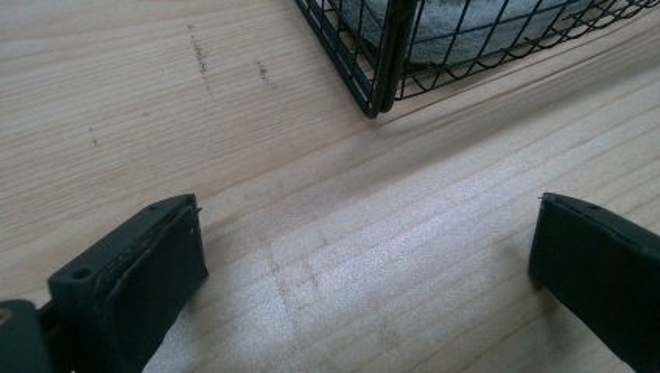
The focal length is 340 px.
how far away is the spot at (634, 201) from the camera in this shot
10.6 cm

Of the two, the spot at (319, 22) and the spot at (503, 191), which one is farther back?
The spot at (319, 22)

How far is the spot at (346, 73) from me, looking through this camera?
12.5 cm

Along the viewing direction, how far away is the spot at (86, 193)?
10.8 cm

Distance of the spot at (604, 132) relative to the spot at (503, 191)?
4.7 cm

